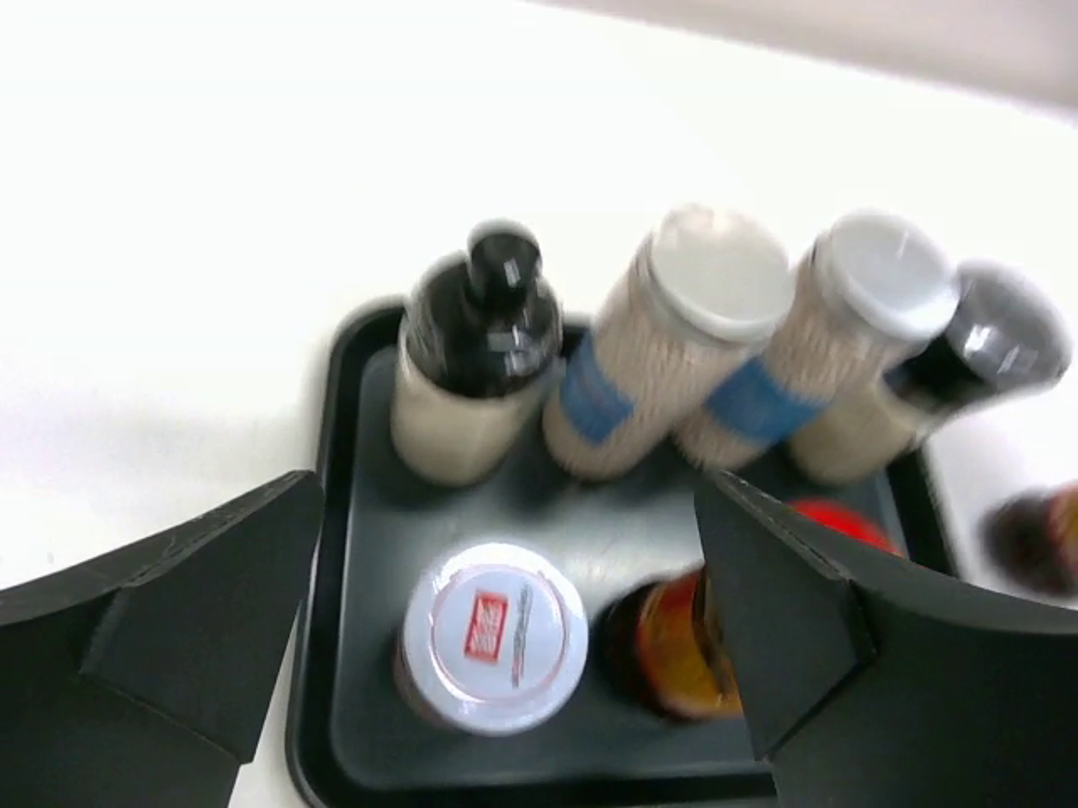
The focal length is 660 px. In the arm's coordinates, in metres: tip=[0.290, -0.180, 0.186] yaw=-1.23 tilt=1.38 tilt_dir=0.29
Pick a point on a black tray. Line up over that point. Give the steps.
Black tray: at (357, 556)
Where the gripper would land: (449, 573)
Error right in the picture ≈ -0.029 m
Error up in the picture ≈ 0.029 m
Picture right, in the arm's axes = (cos(yaw), sin(yaw)) = (cos(-1.23), sin(-1.23)) = (0.334, -0.942)
Picture up, in the arm's axes = (-sin(yaw), cos(yaw)) = (0.942, 0.334)
Move = error right × picture right + error up × picture up = -0.029 × (0.334, -0.942) + 0.029 × (0.942, 0.334) = (0.018, 0.037) m
Target = tip + move = (0.290, -0.180) + (0.018, 0.037) = (0.308, -0.143) m
Distance to move = √(0.018² + 0.037²) = 0.041 m
Lined up before the move (within 0.02 m)? 0.041 ≥ 0.02, so no
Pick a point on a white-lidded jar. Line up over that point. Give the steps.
White-lidded jar: at (492, 637)
Where the gripper would land: (449, 573)
Error right in the picture ≈ 0.015 m
Error up in the picture ≈ -0.019 m
Picture right, in the arm's axes = (cos(yaw), sin(yaw)) = (cos(-1.23), sin(-1.23)) = (0.334, -0.942)
Picture up, in the arm's axes = (-sin(yaw), cos(yaw)) = (0.942, 0.334)
Move = error right × picture right + error up × picture up = 0.015 × (0.334, -0.942) + (-0.019) × (0.942, 0.334) = (-0.013, -0.020) m
Target = tip + move = (0.290, -0.180) + (-0.013, -0.020) = (0.277, -0.200) m
Distance to move = √((-0.013)² + (-0.020)²) = 0.024 m
Lined up before the move (within 0.02 m)? 0.024 ≥ 0.02, so no
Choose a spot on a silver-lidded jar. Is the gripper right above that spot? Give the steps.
Silver-lidded jar: at (945, 379)
Where the gripper would land: (449, 573)
Error right in the picture ≈ 0.212 m
Error up in the picture ≈ 0.092 m
Picture right, in the arm's axes = (cos(yaw), sin(yaw)) = (cos(-1.23), sin(-1.23)) = (0.334, -0.942)
Picture up, in the arm's axes = (-sin(yaw), cos(yaw)) = (0.942, 0.334)
Move = error right × picture right + error up × picture up = 0.212 × (0.334, -0.942) + 0.092 × (0.942, 0.334) = (0.157, -0.169) m
Target = tip + move = (0.290, -0.180) + (0.157, -0.169) = (0.447, -0.349) m
Distance to move = √(0.157² + (-0.169)²) = 0.231 m
Lined up (within 0.02 m)? 0.231 ≥ 0.02, so no
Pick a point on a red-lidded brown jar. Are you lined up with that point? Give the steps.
Red-lidded brown jar: at (684, 640)
Where the gripper would land: (449, 573)
Error right in the picture ≈ 0.089 m
Error up in the picture ≈ -0.017 m
Picture right, in the arm's axes = (cos(yaw), sin(yaw)) = (cos(-1.23), sin(-1.23)) = (0.334, -0.942)
Picture up, in the arm's axes = (-sin(yaw), cos(yaw)) = (0.942, 0.334)
Move = error right × picture right + error up × picture up = 0.089 × (0.334, -0.942) + (-0.017) × (0.942, 0.334) = (0.014, -0.090) m
Target = tip + move = (0.290, -0.180) + (0.014, -0.090) = (0.304, -0.270) m
Distance to move = √(0.014² + (-0.090)²) = 0.091 m
Lined up (within 0.02 m)? 0.091 ≥ 0.02, so no
